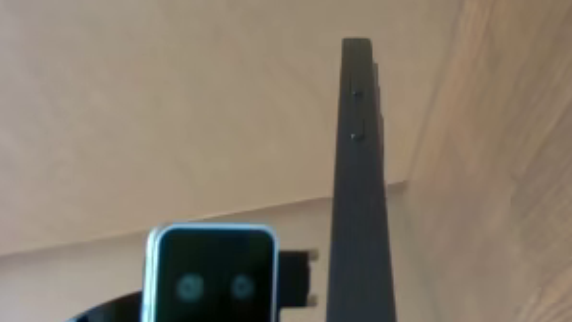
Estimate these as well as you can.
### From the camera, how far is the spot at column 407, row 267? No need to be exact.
Estimated at 96 cm.

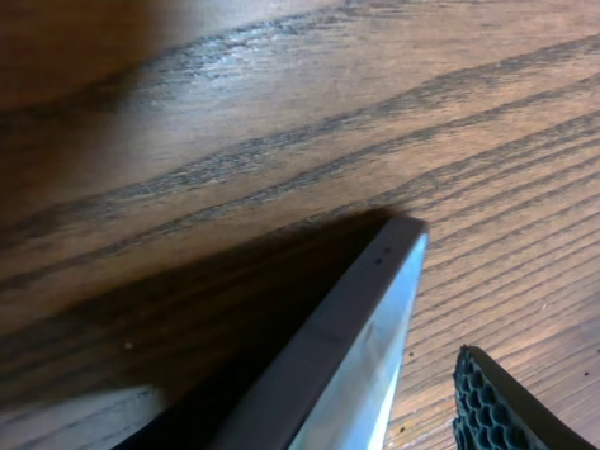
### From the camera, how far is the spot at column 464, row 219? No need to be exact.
Estimated at 11 cm.

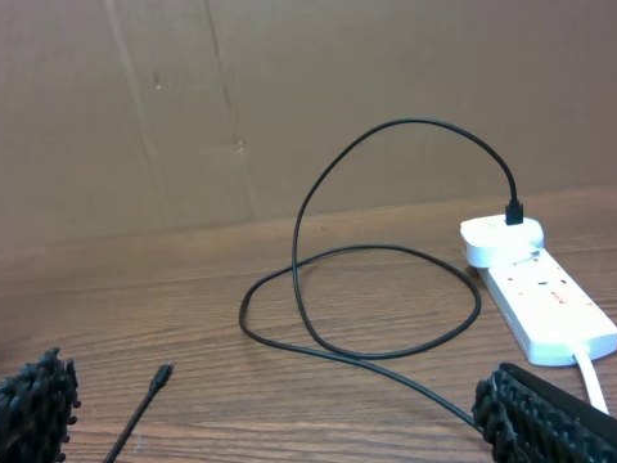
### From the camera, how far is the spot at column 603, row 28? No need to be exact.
Estimated at 51 cm.

